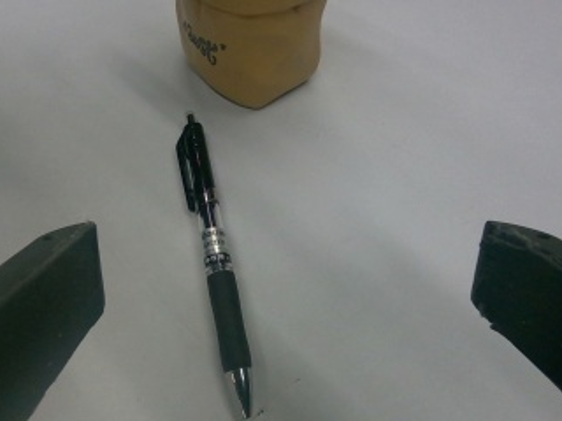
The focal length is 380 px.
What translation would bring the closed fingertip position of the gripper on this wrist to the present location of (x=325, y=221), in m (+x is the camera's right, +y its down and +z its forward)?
(0.021, -0.001, 0.068)

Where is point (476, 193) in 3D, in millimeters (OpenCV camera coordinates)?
(95, -8, 194)

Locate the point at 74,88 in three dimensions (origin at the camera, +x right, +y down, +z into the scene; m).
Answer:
(-0.125, -0.074, 0.220)

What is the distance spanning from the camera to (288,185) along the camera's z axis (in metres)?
0.191

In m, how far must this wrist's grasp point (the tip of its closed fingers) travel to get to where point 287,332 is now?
0.058

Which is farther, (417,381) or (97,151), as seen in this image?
(97,151)

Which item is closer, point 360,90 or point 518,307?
point 518,307

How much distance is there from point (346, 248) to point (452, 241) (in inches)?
1.90

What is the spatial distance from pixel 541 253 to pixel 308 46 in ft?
0.517

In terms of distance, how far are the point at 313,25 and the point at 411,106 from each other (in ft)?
0.245

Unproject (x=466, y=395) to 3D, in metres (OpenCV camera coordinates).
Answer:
(0.068, 0.068, 0.145)

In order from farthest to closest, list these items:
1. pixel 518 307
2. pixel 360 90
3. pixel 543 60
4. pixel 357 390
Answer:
pixel 543 60 → pixel 360 90 → pixel 357 390 → pixel 518 307

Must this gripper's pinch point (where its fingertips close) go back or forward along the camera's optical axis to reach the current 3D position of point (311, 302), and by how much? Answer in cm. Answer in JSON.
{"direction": "forward", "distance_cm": 4.7}

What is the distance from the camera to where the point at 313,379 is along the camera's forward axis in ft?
0.474

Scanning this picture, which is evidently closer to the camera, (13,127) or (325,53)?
(13,127)

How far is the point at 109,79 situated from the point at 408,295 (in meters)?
0.205

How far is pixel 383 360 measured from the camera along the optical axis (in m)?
0.150

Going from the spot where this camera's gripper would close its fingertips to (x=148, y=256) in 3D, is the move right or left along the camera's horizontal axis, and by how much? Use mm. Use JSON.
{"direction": "left", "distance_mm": 59}

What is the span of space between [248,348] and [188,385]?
0.086 ft

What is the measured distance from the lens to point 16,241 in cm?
16.6

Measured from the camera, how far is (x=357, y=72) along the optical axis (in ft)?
0.779

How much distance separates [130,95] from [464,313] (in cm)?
20.5

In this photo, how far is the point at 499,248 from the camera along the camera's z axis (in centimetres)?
8.6

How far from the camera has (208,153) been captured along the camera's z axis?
193mm

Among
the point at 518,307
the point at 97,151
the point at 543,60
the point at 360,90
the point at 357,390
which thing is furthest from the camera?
the point at 543,60

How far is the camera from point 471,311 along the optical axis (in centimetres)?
16.2

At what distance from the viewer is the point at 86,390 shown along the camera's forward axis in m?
0.137
